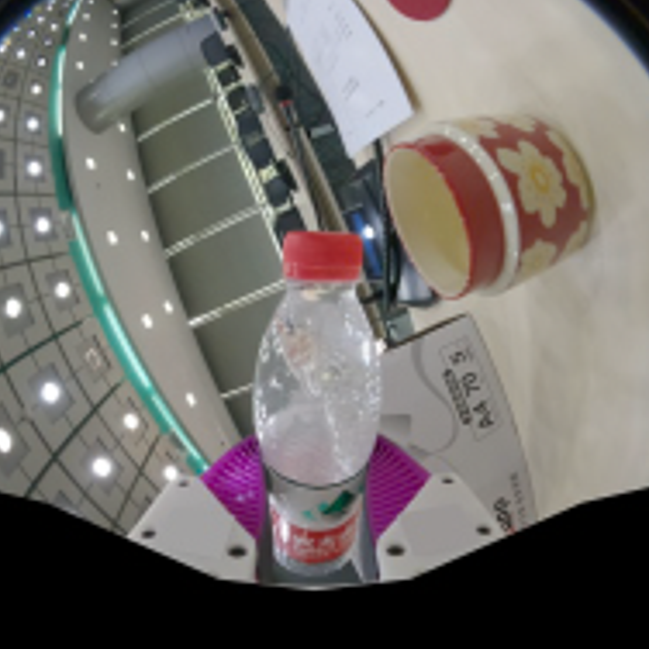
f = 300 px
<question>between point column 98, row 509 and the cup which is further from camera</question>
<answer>Point column 98, row 509.</answer>
